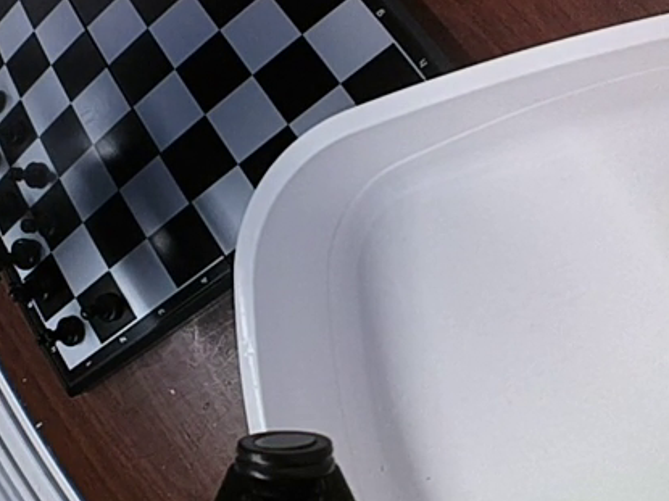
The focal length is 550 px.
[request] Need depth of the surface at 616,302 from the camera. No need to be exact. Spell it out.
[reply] Two hundred thirty-seven millimetres.
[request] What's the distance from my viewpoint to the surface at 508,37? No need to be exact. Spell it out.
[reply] Two hundred forty millimetres.
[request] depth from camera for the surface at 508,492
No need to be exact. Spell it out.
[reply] Two hundred fifty-six millimetres.
